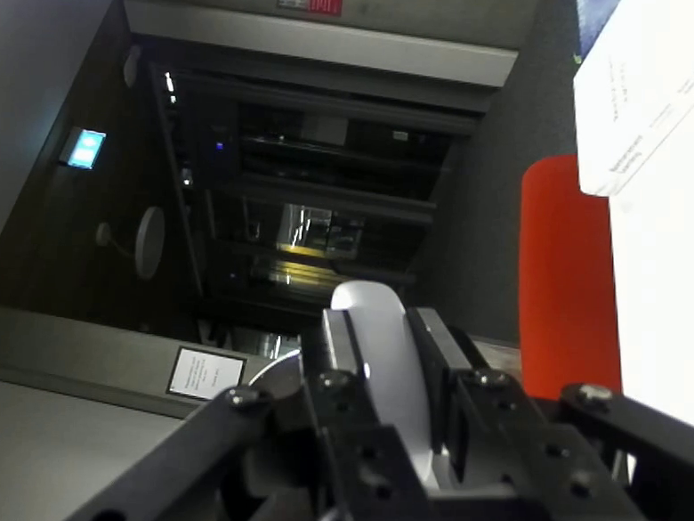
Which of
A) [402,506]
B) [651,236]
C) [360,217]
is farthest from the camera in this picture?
[360,217]

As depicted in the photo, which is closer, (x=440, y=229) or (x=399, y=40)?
(x=399, y=40)

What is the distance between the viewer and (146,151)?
4.78 metres

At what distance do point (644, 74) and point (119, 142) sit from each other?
4145 millimetres

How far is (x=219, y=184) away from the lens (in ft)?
18.74

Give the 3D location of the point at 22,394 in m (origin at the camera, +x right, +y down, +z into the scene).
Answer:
(-1.509, 0.626, 2.651)

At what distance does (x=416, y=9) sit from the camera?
390.1 centimetres

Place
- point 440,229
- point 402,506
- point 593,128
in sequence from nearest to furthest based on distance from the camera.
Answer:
point 402,506 < point 593,128 < point 440,229

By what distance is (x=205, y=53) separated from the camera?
14.464 ft

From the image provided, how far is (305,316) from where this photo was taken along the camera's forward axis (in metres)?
6.46

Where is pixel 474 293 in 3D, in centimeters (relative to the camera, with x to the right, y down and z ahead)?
(76.0, 20.2, 384.0)

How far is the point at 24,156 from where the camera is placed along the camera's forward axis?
10.121ft

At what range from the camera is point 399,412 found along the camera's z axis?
144 millimetres

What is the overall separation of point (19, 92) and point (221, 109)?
2.16 meters

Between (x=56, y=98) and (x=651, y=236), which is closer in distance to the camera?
(x=651, y=236)

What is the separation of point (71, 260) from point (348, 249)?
310.9 centimetres

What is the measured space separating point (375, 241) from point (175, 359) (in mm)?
3813

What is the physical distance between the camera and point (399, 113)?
470.5cm

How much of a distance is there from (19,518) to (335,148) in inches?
153.66

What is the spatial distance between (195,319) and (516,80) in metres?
4.33

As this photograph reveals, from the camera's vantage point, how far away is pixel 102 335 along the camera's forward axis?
2622 mm

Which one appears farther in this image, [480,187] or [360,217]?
[360,217]

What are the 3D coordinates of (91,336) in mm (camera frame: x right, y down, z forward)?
(-1152, 340, 2615)
